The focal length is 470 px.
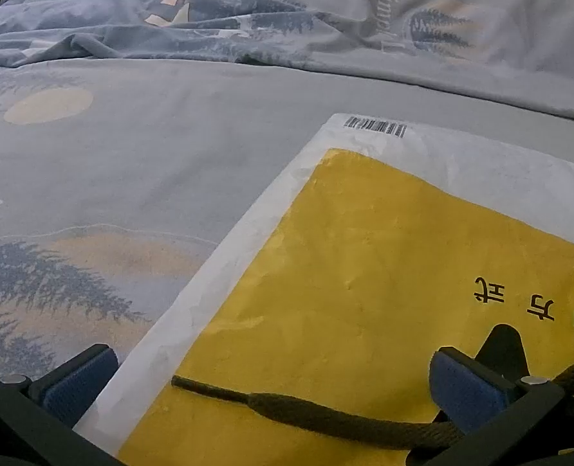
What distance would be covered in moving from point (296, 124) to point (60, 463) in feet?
0.95

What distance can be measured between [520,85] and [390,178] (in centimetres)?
36.9

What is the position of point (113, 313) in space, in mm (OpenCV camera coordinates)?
(-63, 29, 165)

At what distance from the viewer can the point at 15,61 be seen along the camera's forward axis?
0.49 metres

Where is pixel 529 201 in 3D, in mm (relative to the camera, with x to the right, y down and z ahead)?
(126, -16, 227)

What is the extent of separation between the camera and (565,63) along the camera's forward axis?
548 mm

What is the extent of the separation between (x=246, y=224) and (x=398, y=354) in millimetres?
72

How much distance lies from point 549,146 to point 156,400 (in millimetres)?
356

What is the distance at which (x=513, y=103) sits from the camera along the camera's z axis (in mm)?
435

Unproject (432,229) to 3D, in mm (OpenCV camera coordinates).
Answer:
(61, -1, 196)

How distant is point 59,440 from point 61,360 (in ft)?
0.29

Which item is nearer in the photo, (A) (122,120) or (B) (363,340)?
(B) (363,340)

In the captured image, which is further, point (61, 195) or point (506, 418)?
point (61, 195)

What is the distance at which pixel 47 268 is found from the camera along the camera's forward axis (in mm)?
183

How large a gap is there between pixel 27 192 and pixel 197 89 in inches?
7.34

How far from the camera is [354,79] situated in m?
0.43

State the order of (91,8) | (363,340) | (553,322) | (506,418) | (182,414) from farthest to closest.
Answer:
(91,8) > (553,322) > (363,340) > (182,414) > (506,418)

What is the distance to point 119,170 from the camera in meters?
0.26

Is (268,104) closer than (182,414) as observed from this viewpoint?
No

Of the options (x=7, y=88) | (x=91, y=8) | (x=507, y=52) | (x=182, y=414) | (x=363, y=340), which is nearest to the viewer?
(x=182, y=414)

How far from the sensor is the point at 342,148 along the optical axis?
0.24 metres

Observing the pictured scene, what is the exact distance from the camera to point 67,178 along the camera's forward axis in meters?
0.25

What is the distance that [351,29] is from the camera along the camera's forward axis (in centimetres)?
55.4
